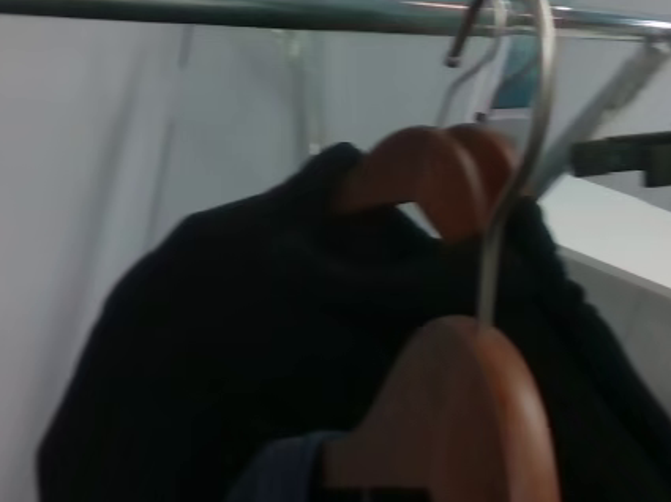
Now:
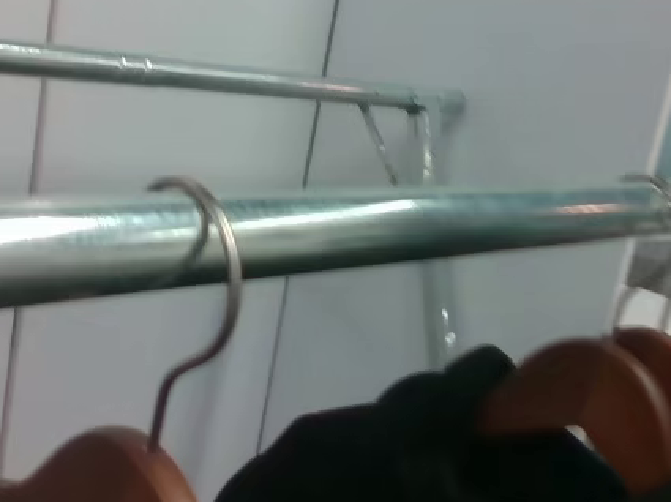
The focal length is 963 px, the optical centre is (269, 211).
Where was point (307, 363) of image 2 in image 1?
[188, 200]
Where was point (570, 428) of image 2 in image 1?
[406, 207]
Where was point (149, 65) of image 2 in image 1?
out of view
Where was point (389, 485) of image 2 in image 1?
[257, 255]
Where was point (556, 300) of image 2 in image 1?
hidden
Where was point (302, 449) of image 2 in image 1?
[184, 237]
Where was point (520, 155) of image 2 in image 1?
hidden
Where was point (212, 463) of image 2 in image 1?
[98, 290]
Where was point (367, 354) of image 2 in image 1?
[244, 189]
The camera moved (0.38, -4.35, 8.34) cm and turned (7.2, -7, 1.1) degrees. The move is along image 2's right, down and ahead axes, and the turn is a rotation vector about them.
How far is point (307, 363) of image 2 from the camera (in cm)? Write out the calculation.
Match in image 1: (188, 200)
Lens distortion: small
Corrected for the turn = (188, 200) rotated by (-7.2, 7, -1.1) degrees = (307, 322)
Disparity in y = 322 - 363 = -41 px
Pixels from centre = 322 - 211 = 111 px
Depth = (focal length * move down - pixels from centre * move ahead) / disparity = (963 * (-4.35) - 111 * 8.34) / (-41) = (-4189.05 - 925.74) / (-41) = -5114.79 / (-41) = 124.8 cm
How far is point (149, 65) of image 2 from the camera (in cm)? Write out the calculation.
Match in image 1: out of view, so can't triangulate
Depth ≈ 79.4 cm
